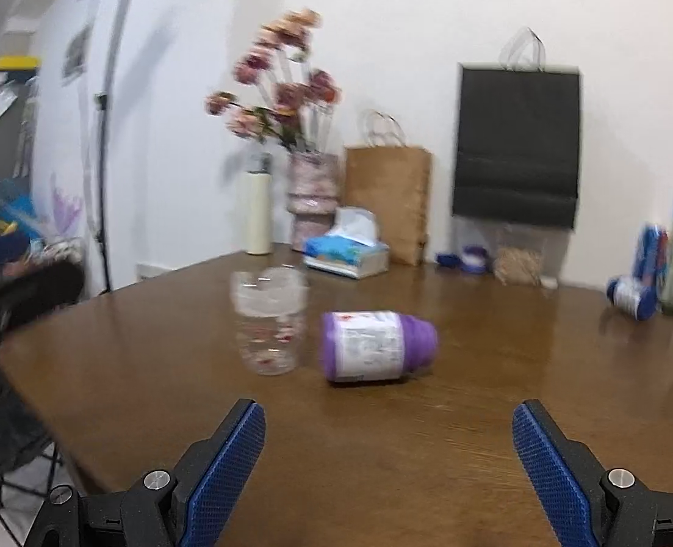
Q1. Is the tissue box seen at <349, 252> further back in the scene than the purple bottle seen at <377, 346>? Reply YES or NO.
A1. YES

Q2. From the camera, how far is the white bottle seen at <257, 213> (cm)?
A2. 85.2 cm

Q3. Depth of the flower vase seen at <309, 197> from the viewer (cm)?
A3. 85.8 cm

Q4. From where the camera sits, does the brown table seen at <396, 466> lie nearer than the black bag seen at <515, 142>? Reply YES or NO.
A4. YES

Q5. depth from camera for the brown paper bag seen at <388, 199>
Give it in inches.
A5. 32.6 in

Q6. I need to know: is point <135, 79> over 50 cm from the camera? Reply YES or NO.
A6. YES

